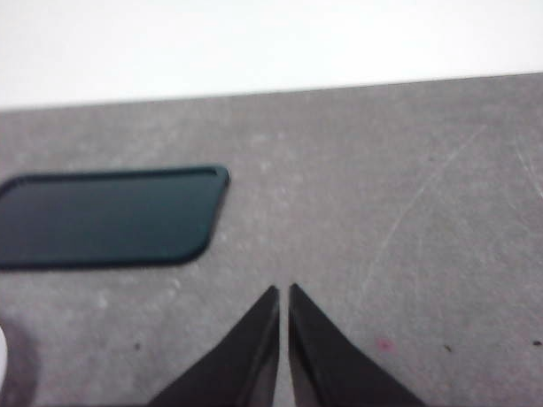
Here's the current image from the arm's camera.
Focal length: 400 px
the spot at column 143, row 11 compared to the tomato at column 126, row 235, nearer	No tomato visible
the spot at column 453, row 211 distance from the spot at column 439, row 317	128 millimetres
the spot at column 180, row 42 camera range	656 millimetres
